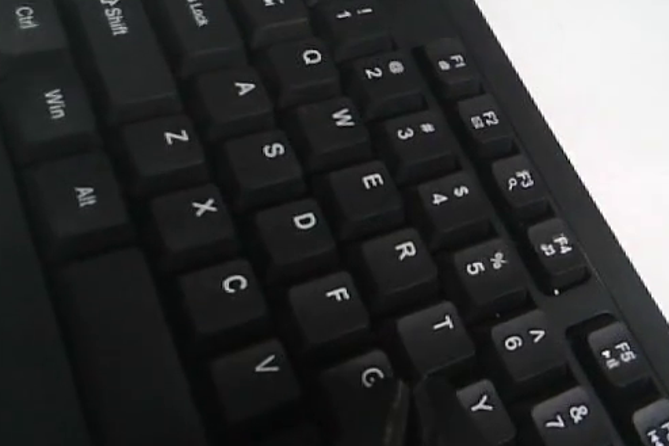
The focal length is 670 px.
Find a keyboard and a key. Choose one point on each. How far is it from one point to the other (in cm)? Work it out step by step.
Keyboard: at (262, 197), depth ≈ 14.8 cm
Key: at (121, 48), depth ≈ 15.4 cm
Gap in the image plane ≈ 4.8 cm
Depth gap = 15.4 - 14.8 = 0.6 cm
Distance = √(gap in the image plane² + depth gap²) = √(4.8² + 0.6²) = 4.8 cm
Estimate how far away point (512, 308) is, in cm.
15.2
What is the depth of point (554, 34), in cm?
22.3
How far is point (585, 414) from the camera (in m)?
0.14
